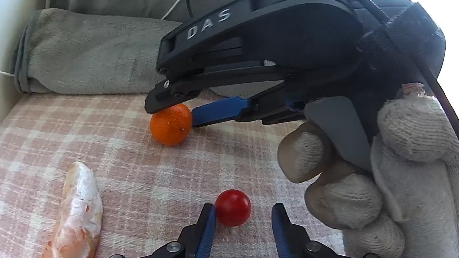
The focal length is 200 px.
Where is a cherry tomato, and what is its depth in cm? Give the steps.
Pixel: (232, 203)
Endpoints: (232, 189), (232, 226)
Span in pixels = 226 − 189 = 37 px
Real span ≈ 2.4 cm
Depth = focal length × real span / span in pixels = 200 × 2.4 / 37 = 13.0 cm
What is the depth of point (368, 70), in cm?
4.9
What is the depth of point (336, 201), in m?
0.071
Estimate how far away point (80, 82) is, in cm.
14.6
